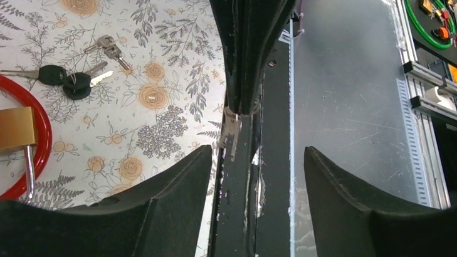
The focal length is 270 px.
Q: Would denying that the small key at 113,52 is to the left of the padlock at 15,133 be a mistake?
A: No
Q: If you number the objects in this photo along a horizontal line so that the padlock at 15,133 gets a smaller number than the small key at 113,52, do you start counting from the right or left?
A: Left
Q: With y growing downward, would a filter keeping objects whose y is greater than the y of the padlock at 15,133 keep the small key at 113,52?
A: No
